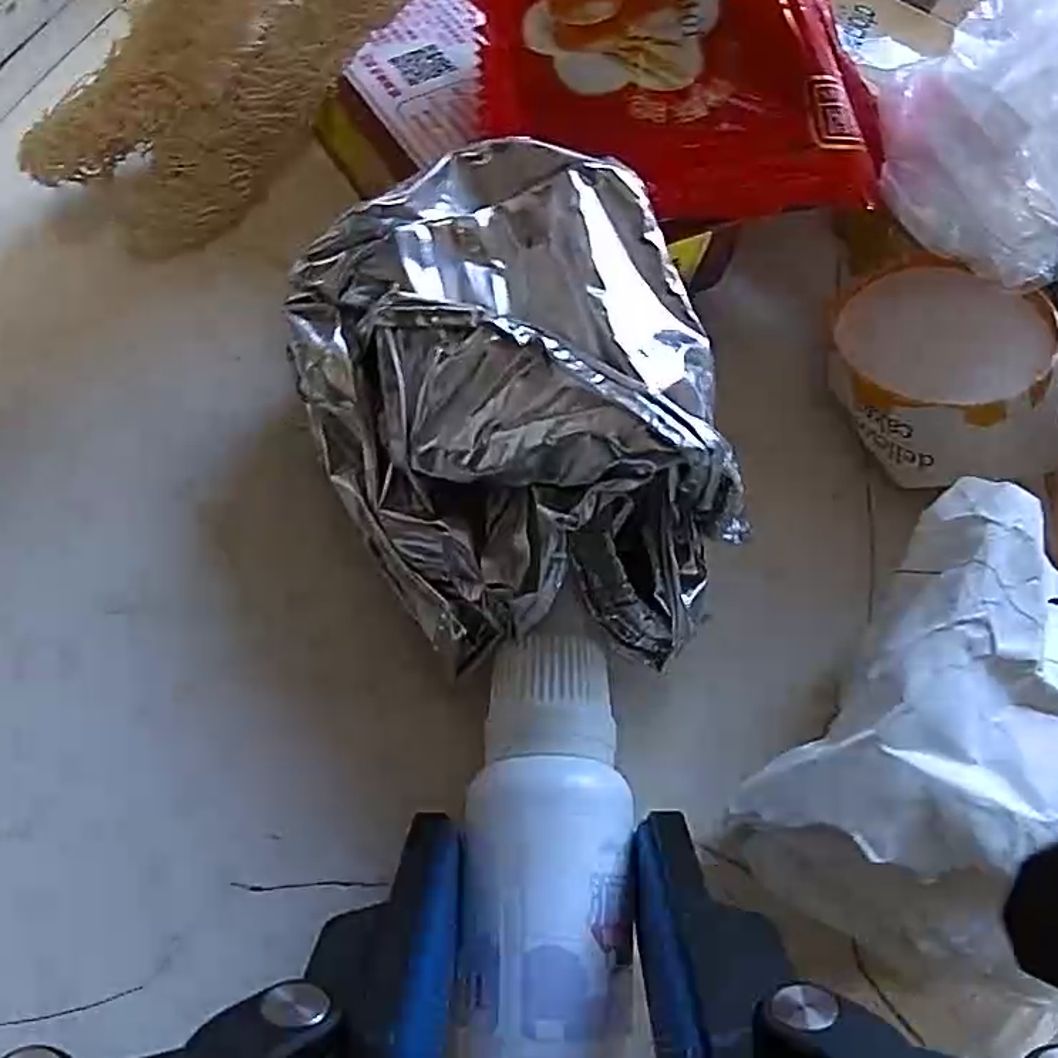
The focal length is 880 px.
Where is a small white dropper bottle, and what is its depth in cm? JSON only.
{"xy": [548, 811], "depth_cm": 11.3}
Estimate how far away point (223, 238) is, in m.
0.17
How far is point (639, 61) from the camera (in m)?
0.13
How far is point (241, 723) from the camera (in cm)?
13.5
